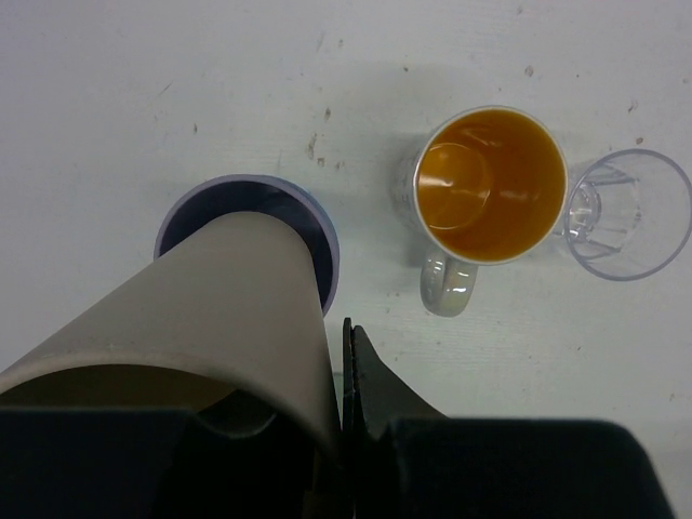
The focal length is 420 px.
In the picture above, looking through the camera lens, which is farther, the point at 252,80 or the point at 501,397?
the point at 501,397

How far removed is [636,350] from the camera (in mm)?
376

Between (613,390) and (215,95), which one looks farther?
(613,390)

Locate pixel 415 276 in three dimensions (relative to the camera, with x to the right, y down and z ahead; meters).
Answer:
(0.054, 0.011, 0.362)

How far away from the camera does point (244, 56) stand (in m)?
0.326

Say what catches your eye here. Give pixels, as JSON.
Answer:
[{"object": "orange-lined glass mug", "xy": [492, 184]}]

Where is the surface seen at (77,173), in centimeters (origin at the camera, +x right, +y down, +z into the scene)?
(-22.6, -7.3, 34.2)

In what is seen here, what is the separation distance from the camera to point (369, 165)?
0.343 meters

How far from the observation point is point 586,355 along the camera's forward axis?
1.237ft

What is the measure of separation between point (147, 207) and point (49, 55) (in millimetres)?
134

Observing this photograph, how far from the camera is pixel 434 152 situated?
13.20 inches

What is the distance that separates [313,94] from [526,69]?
0.169m

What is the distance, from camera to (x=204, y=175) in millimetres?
344

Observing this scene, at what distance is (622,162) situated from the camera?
1.129 ft

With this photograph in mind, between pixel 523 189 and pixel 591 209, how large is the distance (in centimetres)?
11.9

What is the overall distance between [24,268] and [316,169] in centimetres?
26.6

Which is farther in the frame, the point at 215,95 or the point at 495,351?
the point at 495,351

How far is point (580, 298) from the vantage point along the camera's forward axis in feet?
1.203
